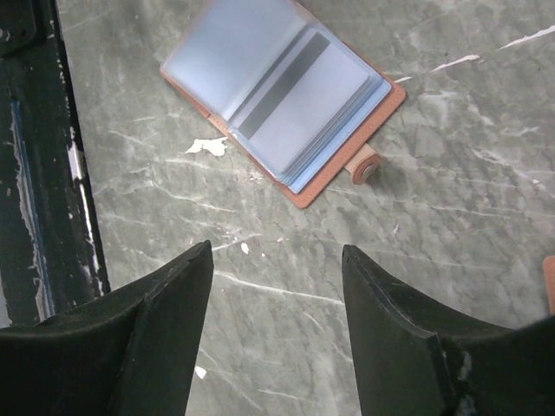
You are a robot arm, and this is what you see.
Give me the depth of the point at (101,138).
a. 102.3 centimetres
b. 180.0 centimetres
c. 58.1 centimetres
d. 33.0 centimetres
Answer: d
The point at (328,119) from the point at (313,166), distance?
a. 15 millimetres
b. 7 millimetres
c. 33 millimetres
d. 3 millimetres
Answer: c
